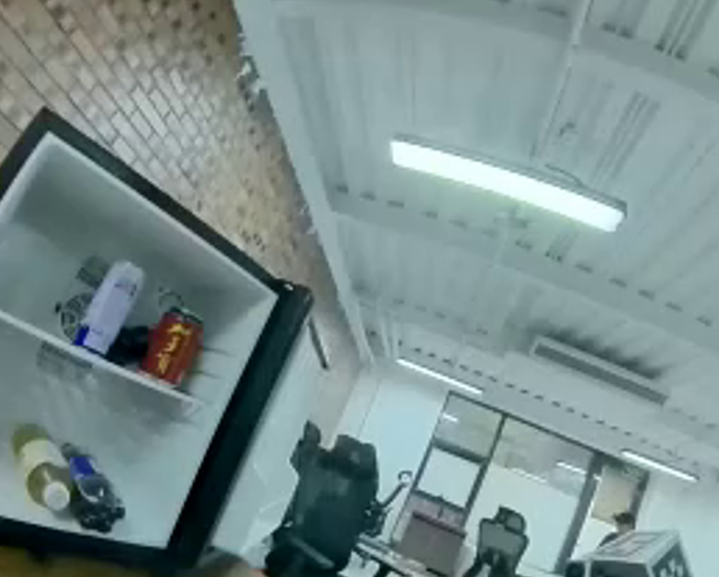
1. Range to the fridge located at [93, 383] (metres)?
Looks like 0.66 metres.
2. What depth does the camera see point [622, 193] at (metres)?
2.43 metres from the camera.
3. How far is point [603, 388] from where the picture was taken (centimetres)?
The camera is 407 centimetres from point [603, 388].
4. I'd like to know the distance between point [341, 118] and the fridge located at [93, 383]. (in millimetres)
About 2690 millimetres, straight-line.
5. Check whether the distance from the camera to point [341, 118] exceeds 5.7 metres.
no
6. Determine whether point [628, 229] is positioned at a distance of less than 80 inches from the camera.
no
